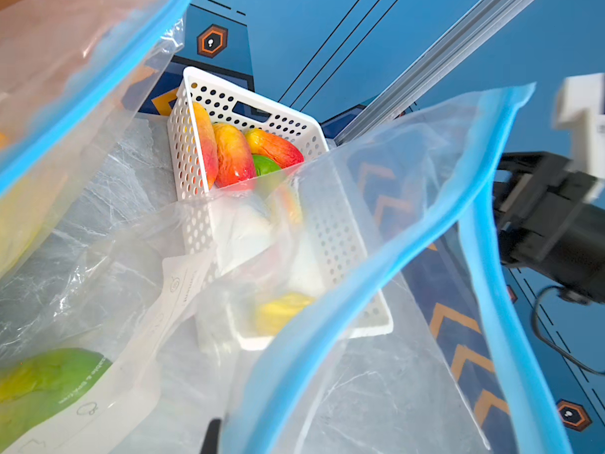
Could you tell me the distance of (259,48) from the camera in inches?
19.51

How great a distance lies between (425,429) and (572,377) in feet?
0.884

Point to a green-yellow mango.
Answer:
(8, 403)

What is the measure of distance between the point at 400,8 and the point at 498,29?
207 mm

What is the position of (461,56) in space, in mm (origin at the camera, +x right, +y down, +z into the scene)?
(275, -288, 706)

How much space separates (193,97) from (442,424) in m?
0.606

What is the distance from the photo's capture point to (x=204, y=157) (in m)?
0.410

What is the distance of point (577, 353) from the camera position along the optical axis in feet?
2.093

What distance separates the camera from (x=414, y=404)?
21.84 inches

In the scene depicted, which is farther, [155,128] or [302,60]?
[302,60]

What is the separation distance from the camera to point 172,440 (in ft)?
0.932

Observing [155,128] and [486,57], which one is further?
[486,57]

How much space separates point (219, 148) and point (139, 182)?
4.76 inches

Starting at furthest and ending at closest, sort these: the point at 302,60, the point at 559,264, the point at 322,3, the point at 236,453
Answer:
the point at 302,60, the point at 322,3, the point at 559,264, the point at 236,453

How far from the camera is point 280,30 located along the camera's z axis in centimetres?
49.1

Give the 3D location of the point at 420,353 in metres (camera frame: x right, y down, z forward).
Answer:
(0.195, 0.208, 0.630)

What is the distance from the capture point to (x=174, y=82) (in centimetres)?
46.2

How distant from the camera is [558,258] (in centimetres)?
29.8
